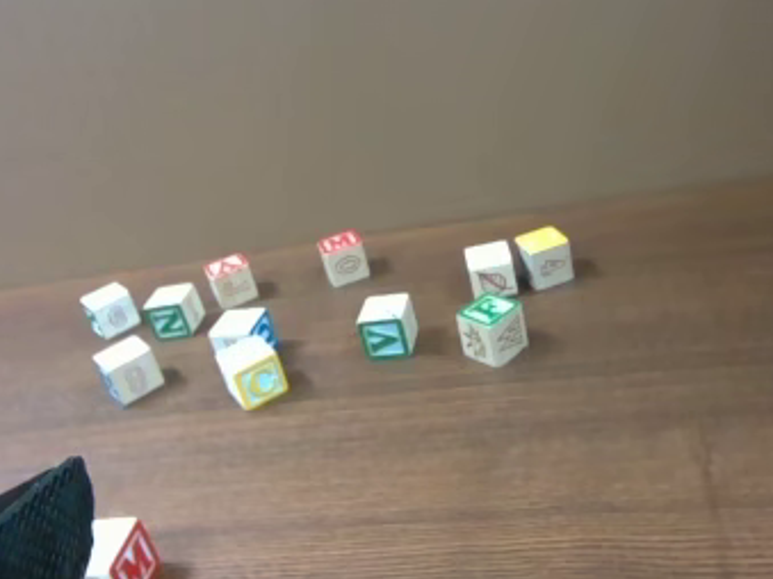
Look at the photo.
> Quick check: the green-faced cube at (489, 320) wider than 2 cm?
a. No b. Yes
b. Yes
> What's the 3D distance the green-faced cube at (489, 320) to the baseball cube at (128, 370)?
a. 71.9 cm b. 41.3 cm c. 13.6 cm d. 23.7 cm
d. 23.7 cm
